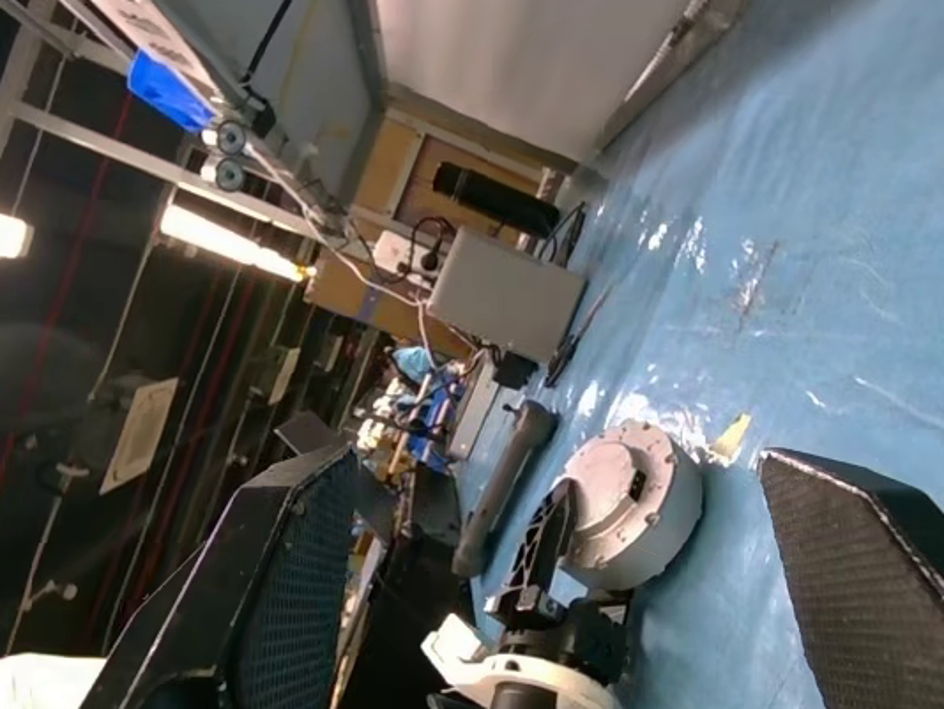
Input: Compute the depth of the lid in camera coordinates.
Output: Approximately 0.335 meters.
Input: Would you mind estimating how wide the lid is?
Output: Around 0.086 meters across.
